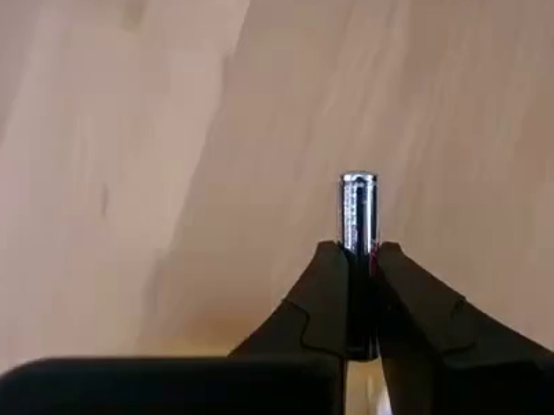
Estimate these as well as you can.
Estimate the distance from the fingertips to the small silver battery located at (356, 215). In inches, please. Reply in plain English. The separation between the fingertips and the small silver battery located at (356, 215) measures 0.7 inches.
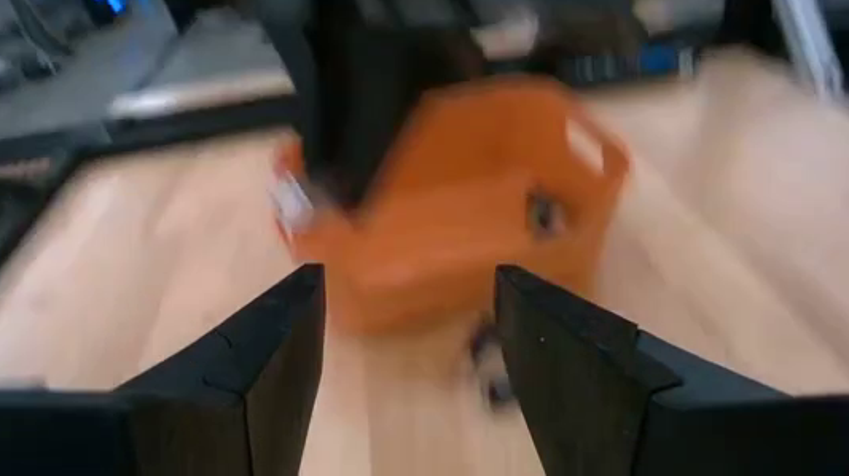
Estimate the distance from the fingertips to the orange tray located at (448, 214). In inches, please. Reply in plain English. The separation between the fingertips and the orange tray located at (448, 214) measures 11.0 inches.
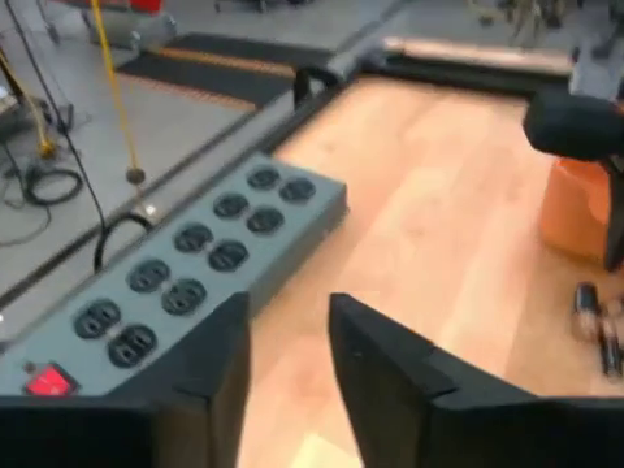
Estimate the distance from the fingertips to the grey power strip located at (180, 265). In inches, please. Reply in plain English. The separation between the fingertips and the grey power strip located at (180, 265) measures 9.5 inches.
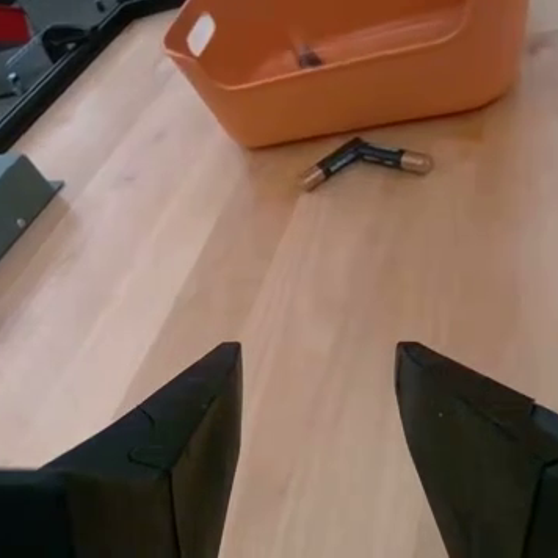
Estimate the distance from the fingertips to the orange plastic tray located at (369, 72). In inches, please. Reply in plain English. The separation between the fingertips and the orange plastic tray located at (369, 72) measures 8.0 inches.
